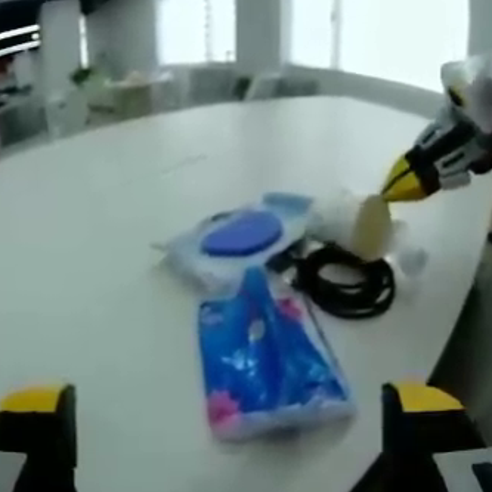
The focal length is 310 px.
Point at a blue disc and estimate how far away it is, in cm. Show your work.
Pixel: (248, 232)
Endpoints: (207, 234), (281, 234)
Size in pixels = 281 - 207 = 74 px
Actual size ≈ 9.1 cm
Distance from the camera = focal length · actual size / size in pixels = 310 · 9.1 / 74 = 38.1 cm
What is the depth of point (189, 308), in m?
0.300
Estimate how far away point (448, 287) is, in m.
0.311
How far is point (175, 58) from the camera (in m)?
3.663
